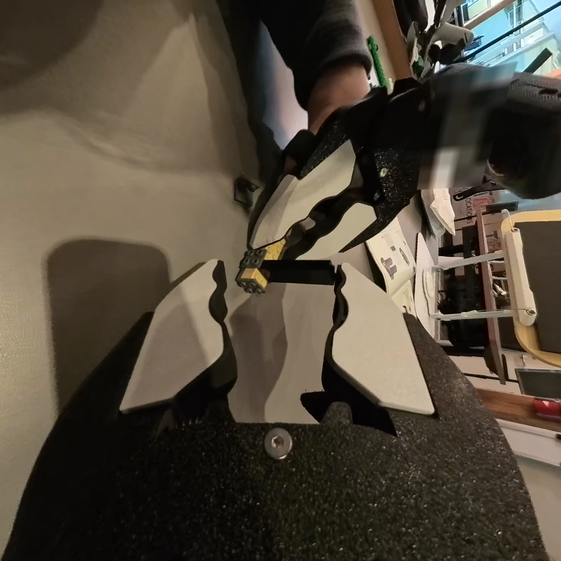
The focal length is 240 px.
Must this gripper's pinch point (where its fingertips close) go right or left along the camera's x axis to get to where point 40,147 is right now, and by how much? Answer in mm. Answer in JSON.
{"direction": "left", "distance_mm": 102}

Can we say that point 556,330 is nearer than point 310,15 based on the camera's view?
No

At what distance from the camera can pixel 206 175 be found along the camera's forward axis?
159mm

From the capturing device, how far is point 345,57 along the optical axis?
17.4 cm

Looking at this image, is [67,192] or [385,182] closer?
[67,192]

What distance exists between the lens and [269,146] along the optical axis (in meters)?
0.21

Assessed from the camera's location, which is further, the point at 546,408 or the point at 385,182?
the point at 546,408

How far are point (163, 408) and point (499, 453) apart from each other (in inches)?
3.09

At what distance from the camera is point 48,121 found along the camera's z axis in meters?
0.10

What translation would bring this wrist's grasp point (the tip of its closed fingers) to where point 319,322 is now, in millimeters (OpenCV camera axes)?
(39, 51, 94)

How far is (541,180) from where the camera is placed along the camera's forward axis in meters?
0.11

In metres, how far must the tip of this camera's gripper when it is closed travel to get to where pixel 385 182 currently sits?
0.10

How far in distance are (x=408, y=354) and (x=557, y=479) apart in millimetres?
3956

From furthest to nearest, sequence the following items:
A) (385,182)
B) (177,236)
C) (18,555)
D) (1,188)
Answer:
(385,182), (177,236), (1,188), (18,555)

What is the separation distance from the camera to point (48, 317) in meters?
0.10

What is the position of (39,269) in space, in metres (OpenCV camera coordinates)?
(-0.098, -0.005, 0.096)

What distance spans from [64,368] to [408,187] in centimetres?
23.1

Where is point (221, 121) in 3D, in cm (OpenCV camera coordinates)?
(-4.3, -11.6, 17.2)

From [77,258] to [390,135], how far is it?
0.19 m

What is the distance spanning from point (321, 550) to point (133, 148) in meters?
0.17

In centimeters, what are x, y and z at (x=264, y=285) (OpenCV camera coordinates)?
(-1.1, 0.3, 16.4)

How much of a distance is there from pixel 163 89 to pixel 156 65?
0.01m

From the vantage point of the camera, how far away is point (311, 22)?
176 mm

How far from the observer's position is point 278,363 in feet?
0.62

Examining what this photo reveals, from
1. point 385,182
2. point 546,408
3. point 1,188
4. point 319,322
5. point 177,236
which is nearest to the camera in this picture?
point 1,188

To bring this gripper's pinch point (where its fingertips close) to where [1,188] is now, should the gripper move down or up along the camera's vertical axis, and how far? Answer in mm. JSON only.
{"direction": "up", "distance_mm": 26}

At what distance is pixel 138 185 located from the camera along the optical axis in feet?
0.42
